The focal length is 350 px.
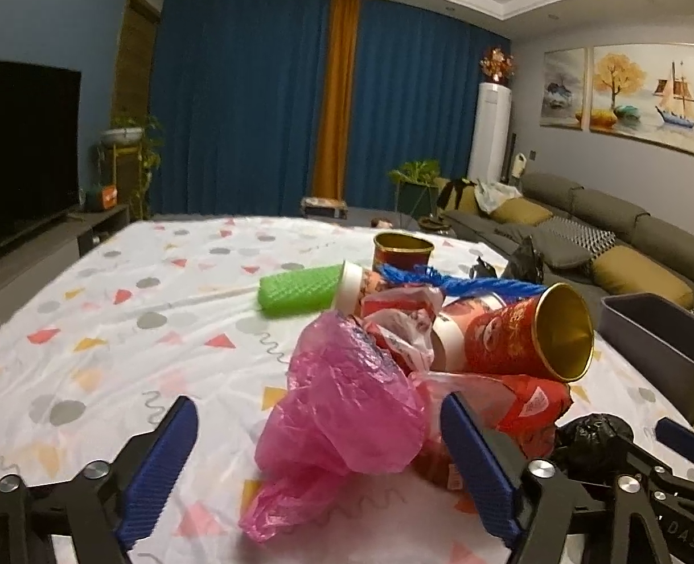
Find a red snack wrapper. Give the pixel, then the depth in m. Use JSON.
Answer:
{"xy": [529, 402], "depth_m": 0.146}

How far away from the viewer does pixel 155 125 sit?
80.01 inches

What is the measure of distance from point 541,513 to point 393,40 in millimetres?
3730

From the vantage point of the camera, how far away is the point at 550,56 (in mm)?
2356

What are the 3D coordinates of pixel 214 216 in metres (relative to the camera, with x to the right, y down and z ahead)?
(-1.289, -0.667, 3.220)

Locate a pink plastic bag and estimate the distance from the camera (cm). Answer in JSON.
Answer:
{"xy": [347, 402], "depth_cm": 13.5}

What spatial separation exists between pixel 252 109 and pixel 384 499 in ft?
11.074

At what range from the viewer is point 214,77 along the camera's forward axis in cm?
271.5

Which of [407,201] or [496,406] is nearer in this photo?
[496,406]

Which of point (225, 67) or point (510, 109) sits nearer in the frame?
point (225, 67)

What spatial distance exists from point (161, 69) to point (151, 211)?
4.806 ft

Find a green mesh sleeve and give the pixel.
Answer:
[301,294]

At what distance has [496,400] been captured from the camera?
15.2 cm

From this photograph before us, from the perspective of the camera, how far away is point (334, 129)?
311.5 cm

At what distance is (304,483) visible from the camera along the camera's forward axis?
0.477 ft

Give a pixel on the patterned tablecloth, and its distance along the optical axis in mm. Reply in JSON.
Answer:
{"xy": [107, 345], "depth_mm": 262}

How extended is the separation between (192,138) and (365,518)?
3.468 meters

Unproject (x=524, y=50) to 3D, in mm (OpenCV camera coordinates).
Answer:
(1919, -2482, 2725)

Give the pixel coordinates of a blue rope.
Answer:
(460, 285)

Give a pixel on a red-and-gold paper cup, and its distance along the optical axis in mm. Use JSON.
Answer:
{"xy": [523, 339], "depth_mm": 194}

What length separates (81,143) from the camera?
1.591 m

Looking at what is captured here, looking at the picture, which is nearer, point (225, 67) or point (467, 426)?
point (467, 426)

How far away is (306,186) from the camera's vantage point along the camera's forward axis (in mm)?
3283
